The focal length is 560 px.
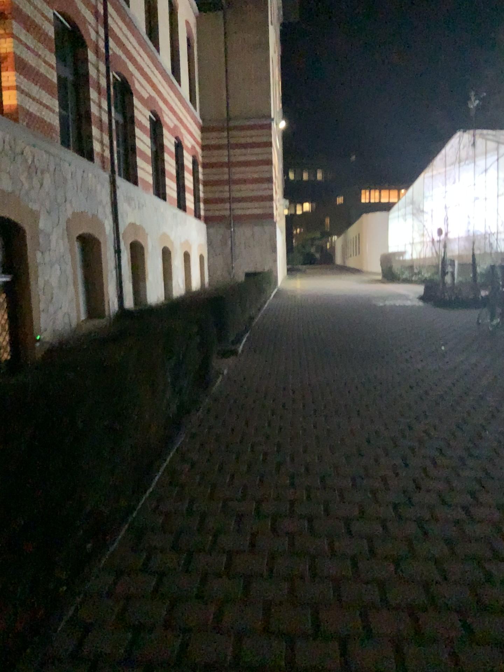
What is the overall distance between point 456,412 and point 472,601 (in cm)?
275

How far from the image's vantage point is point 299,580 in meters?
2.50

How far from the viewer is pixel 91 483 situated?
10.1ft

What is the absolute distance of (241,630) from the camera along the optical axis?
7.05ft

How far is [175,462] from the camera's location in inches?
153

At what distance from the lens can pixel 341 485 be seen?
347 centimetres

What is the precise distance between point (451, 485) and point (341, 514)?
0.81 meters

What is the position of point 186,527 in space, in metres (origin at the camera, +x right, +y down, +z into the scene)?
(-0.34, 1.06, 2.98)

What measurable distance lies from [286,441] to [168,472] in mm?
1005

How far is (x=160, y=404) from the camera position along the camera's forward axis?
4.50m

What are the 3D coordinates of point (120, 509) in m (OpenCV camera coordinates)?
(-0.74, 1.03, 3.19)

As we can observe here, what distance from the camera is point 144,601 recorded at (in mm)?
2344

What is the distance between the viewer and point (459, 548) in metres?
2.73

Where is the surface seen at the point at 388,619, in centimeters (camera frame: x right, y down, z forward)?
(55, 115, 222)

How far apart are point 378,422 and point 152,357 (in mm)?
1958

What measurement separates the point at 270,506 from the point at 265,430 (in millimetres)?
1348

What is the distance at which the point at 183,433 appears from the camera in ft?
14.8
